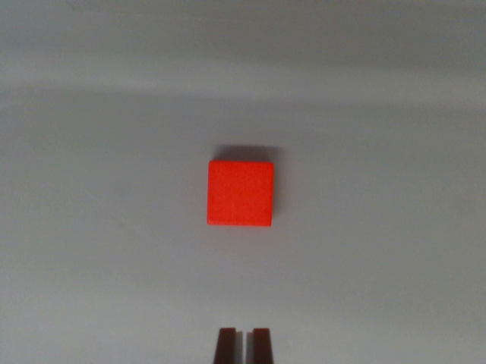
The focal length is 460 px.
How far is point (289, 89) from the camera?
13.05 inches

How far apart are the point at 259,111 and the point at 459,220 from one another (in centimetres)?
16.4

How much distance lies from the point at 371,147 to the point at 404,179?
0.111 feet

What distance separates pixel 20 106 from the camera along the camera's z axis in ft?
1.089

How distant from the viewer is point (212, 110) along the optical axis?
0.333 meters

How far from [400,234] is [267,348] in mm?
233

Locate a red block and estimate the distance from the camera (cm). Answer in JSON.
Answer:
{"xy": [240, 192], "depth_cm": 31.6}

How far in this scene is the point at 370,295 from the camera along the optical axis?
0.340 metres

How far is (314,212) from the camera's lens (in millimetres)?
338

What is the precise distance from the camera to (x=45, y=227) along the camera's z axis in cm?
33.8

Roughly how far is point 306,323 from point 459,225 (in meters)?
0.131

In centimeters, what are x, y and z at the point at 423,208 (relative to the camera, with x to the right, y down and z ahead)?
(12.8, 1.5, 33.7)

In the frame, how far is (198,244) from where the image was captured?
0.339m

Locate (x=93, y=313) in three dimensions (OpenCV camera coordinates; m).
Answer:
(-0.111, 0.092, 0.341)

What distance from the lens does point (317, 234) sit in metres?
0.339
